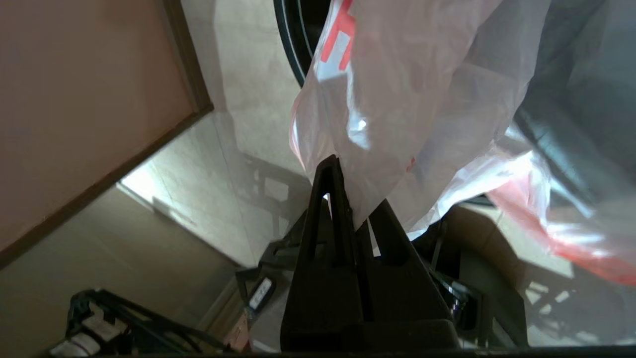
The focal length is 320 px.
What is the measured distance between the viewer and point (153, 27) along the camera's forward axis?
1.756 feet

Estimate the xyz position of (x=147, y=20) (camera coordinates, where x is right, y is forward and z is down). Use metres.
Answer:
(-0.281, 0.523, -0.262)

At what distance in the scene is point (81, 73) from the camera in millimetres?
453

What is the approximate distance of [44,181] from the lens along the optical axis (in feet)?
1.45

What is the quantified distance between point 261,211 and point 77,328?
1.667 feet

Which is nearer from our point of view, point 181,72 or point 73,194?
point 73,194

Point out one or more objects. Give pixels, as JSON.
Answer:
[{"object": "new bag", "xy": [422, 75]}]

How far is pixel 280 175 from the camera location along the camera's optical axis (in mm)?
744

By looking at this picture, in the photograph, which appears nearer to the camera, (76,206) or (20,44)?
(20,44)

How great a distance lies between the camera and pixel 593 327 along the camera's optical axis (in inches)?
23.90

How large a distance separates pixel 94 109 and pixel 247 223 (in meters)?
0.55

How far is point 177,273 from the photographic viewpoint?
1.12 m

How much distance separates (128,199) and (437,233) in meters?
1.15

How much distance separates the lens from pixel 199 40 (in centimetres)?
59.8

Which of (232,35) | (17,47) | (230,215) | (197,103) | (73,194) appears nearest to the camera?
(17,47)

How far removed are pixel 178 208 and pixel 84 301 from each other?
0.70m

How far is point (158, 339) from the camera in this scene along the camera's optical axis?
0.41 meters

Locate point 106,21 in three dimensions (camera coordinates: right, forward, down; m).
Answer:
(-0.311, 0.468, -0.234)
